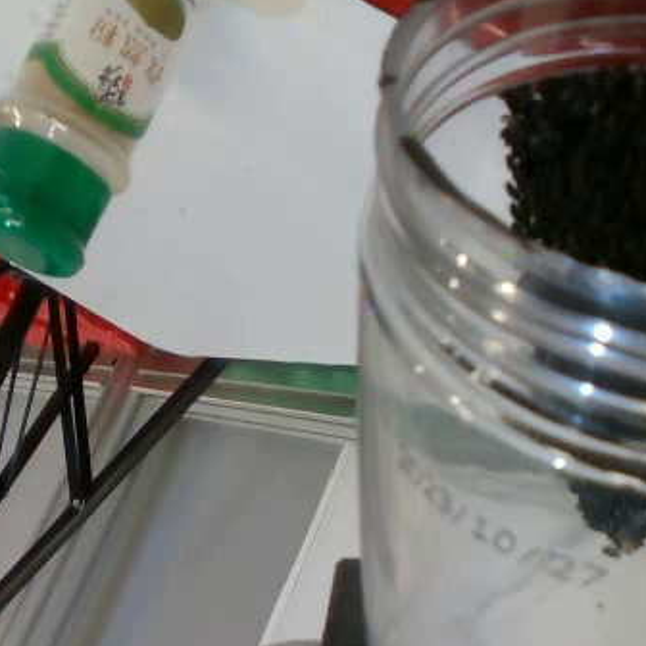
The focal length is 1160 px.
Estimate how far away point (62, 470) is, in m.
1.188
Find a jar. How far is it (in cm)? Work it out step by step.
Position in the image: (72, 120)
Endpoints: (27, 54), (150, 117)
Size in the image = sqrt((150 - 27)^2 + (117 - 54)^2) = 138 px
Actual size ≈ 3.3 cm
Distance = focal length * actual size / size in the image = 1160 * 3.3 / 138 = 27.7 cm
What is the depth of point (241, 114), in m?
0.412
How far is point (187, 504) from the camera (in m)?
1.073
